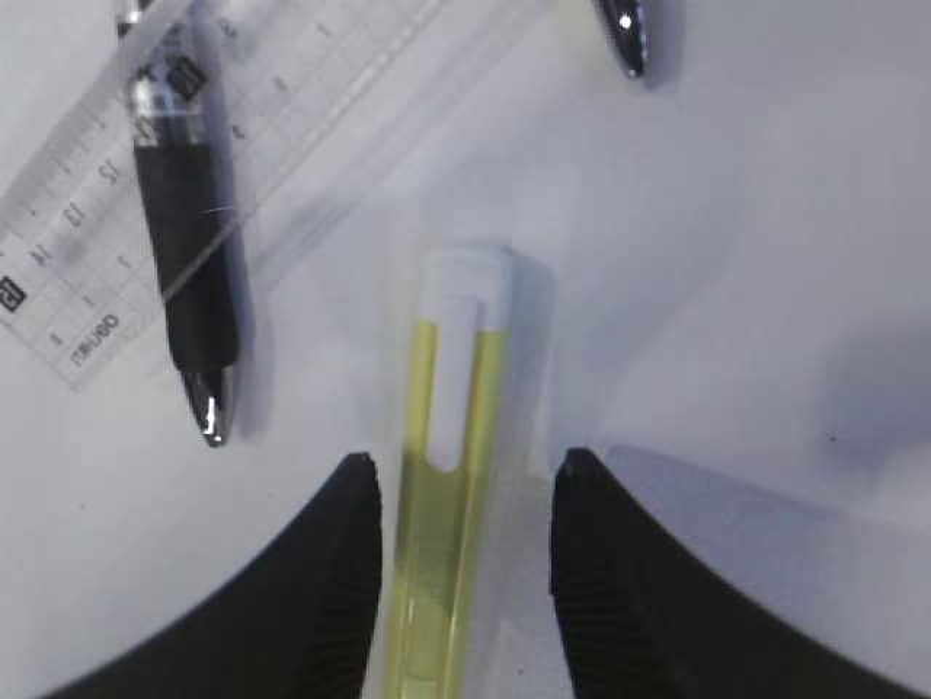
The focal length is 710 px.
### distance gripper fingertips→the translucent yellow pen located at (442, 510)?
0.008 meters.

